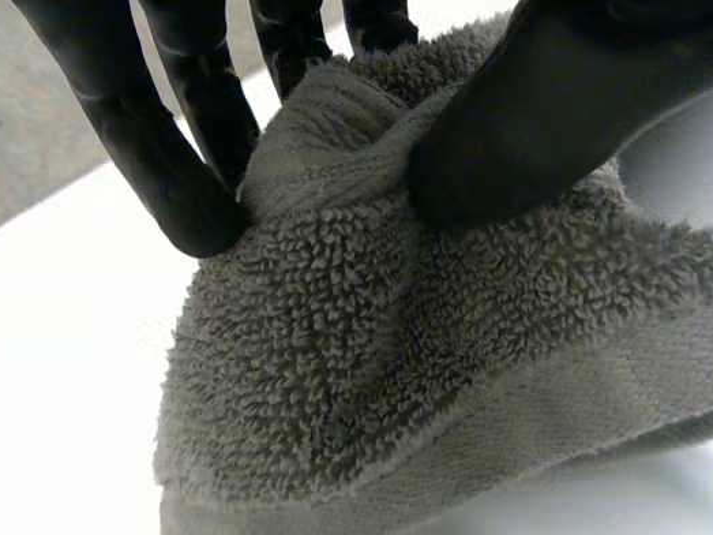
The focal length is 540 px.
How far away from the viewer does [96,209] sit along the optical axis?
2.023 ft

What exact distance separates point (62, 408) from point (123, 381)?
2.07 inches

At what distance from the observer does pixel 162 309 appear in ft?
1.552

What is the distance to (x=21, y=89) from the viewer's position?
2.025 ft

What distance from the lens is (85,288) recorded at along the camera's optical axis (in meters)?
0.521

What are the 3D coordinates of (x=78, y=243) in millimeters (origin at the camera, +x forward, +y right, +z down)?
(579, -303, -26)

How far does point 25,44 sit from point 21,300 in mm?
302

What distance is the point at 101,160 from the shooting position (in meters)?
0.689

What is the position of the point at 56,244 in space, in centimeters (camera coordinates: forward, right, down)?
(58.8, -33.2, -2.5)

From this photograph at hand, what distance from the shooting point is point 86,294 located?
1.692ft

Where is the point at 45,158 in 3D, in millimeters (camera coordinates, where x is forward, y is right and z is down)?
(657, -386, -135)

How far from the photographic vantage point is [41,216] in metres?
0.641

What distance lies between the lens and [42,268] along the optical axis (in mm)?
562

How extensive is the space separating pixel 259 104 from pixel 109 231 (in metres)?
0.240

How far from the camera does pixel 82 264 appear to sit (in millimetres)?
550
